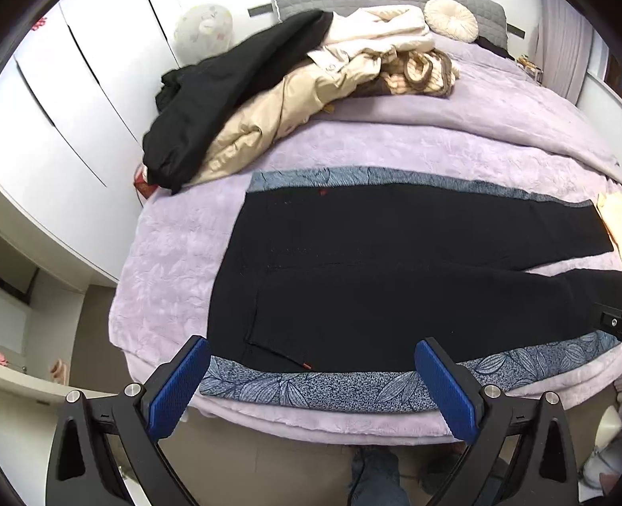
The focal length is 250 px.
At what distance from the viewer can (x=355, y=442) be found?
0.21m

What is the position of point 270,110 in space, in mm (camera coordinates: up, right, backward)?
(274, -76, -412)

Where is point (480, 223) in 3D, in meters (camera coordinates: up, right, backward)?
(0.045, 0.242, -0.289)

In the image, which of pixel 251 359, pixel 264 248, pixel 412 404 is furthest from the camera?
pixel 264 248

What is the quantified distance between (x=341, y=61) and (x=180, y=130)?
357 mm

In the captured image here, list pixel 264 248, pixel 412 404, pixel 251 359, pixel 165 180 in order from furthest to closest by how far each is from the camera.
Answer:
pixel 165 180 > pixel 264 248 > pixel 251 359 > pixel 412 404

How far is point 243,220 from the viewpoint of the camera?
362 mm

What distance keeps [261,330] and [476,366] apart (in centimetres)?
24.1

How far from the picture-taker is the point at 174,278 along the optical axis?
33.3 centimetres

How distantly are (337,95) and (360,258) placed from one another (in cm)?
35.5

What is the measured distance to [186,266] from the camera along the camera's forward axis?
0.34 m

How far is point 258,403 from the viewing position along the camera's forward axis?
0.738 feet

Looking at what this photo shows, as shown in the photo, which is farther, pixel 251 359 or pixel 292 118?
pixel 292 118

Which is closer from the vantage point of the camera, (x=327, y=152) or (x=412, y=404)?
(x=412, y=404)

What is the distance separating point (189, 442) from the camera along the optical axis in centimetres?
63.4

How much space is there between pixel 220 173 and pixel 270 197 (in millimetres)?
141

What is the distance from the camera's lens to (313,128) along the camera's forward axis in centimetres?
48.6

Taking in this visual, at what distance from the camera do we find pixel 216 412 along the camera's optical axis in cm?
24.0

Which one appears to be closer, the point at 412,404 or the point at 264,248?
the point at 412,404

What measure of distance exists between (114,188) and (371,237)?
4.058ft

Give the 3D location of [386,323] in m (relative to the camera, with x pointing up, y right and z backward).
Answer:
(-0.073, 0.078, -0.238)

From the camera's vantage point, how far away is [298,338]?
9.90 inches

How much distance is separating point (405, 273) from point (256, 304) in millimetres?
176
